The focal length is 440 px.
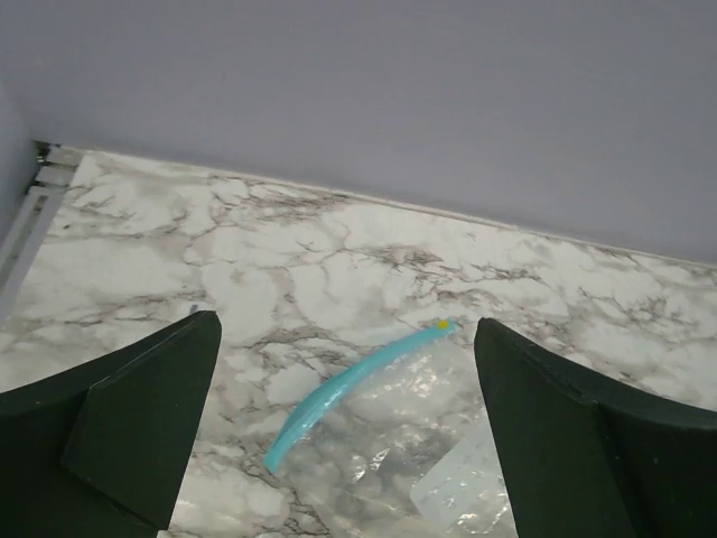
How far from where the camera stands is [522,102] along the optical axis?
459mm

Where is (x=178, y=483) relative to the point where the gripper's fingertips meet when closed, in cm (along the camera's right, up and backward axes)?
(-4.4, -3.8, 3.0)

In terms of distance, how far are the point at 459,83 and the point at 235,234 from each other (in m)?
0.29

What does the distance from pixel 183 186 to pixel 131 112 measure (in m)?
0.09

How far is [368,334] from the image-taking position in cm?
47.8

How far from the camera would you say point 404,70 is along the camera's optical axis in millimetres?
428

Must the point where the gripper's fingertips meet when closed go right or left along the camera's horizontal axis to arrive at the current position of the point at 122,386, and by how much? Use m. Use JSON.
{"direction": "left", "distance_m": 0.043}

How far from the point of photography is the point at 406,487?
0.41 m

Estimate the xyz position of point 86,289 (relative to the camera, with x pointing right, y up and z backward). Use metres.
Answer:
(-0.266, -0.015, -0.421)

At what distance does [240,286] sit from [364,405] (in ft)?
0.59

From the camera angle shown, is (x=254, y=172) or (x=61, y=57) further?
(x=254, y=172)

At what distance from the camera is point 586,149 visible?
513 millimetres

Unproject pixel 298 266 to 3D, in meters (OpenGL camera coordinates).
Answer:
(-0.071, 0.009, -0.498)

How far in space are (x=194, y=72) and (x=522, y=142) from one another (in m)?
0.36

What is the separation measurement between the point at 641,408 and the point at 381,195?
1.720 feet

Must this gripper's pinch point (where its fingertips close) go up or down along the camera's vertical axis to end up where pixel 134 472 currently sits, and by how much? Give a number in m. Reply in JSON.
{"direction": "down", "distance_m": 0.025}

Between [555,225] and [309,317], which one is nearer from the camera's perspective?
[309,317]

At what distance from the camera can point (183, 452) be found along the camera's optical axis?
0.397 ft

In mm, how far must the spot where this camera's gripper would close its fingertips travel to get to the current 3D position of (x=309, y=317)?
325

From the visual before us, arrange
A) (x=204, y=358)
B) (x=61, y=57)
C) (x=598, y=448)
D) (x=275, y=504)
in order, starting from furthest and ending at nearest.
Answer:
1. (x=61, y=57)
2. (x=275, y=504)
3. (x=204, y=358)
4. (x=598, y=448)

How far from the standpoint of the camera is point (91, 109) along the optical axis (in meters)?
0.47

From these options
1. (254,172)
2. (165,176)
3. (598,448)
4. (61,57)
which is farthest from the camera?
(254,172)

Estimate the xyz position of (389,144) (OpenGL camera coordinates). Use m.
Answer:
(0.032, 0.152, -0.511)

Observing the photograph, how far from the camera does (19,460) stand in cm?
6.4

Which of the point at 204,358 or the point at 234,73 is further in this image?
the point at 234,73

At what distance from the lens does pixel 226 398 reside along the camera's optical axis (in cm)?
40.5

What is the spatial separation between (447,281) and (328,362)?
0.19 meters
